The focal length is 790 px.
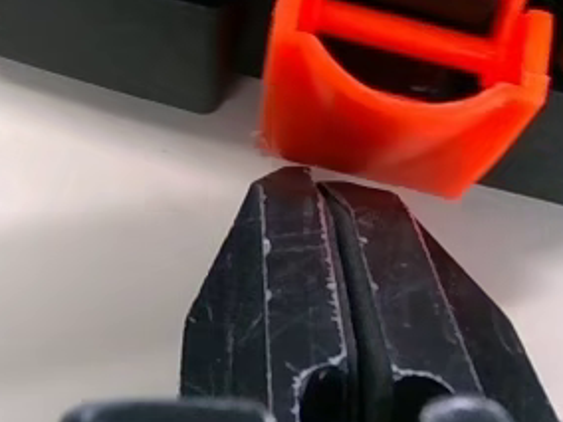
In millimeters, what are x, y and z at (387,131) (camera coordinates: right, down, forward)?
(11, -8, 78)

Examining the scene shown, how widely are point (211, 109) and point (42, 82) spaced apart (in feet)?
0.082

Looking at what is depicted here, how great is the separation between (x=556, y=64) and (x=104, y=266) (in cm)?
5.9

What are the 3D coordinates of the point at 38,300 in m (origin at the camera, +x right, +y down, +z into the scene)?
(-0.030, 0.011, 0.098)

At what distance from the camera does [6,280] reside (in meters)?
0.099

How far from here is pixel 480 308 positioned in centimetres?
7.0

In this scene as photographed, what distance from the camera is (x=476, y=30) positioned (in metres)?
0.078

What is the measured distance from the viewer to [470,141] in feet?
0.256

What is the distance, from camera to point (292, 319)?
0.065 m

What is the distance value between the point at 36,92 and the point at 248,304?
0.195 feet

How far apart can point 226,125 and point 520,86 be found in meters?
0.049

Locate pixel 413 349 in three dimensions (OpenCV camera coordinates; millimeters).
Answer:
(11, 11, 64)

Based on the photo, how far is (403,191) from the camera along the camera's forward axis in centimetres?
10.9

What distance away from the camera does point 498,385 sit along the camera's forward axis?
62 millimetres

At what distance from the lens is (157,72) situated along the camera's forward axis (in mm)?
104

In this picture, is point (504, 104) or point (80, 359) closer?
point (504, 104)

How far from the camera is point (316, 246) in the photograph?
7.4cm

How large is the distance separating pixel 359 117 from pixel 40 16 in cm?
4.7

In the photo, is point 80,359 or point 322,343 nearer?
point 322,343
